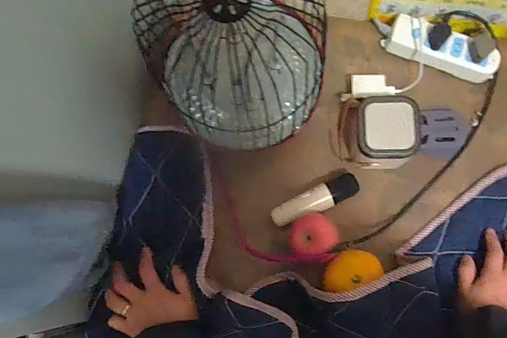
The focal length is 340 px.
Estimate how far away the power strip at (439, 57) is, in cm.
53.3
